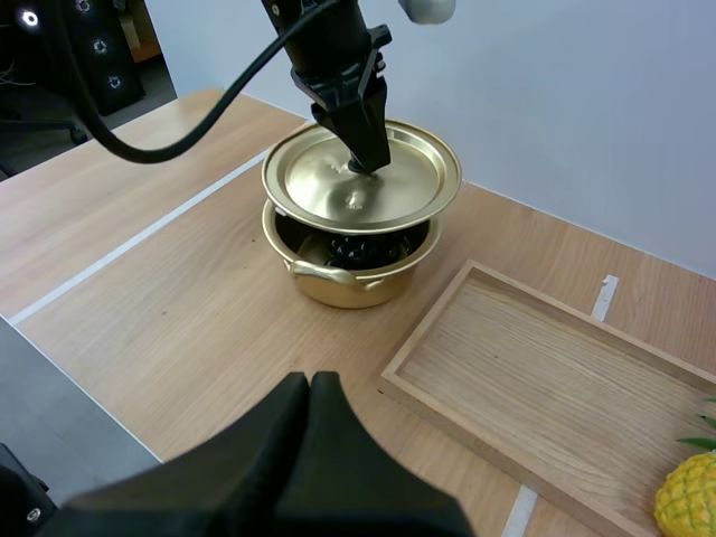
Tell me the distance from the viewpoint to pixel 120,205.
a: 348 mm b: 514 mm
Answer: b: 514 mm
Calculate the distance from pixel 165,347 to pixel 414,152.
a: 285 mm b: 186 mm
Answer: a: 285 mm
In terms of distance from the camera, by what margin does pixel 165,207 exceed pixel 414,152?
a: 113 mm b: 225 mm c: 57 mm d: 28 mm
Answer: a: 113 mm
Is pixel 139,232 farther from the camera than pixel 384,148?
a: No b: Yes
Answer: b: Yes
